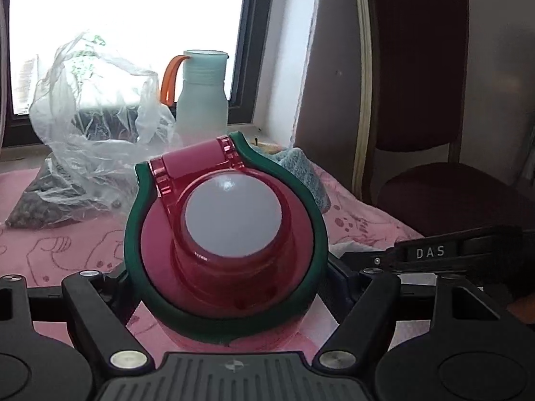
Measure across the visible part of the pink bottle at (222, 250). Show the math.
Real span ≈ 6.3 cm
Opposite edges: (132, 279), (322, 219)
Apparent span = √((322 − 132)² + (279 − 219)²) = 199 px
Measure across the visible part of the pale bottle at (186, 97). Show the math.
Real span ≈ 8.0 cm
Opposite edges: (160, 97), (226, 98)
Apparent span = √((226 − 160)² + (98 − 97)²) = 66 px
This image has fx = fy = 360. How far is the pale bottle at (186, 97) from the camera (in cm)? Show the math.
Distance = focal length × real span / apparent span = 360 × 8.0 / 66 = 43.6 cm
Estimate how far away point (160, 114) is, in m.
0.395
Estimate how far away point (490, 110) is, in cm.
98.5
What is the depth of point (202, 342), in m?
0.103
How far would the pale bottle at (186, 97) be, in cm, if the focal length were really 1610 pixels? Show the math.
Distance = focal length × real span / apparent span = 1610 × 8.0 / 66 = 195.2 cm
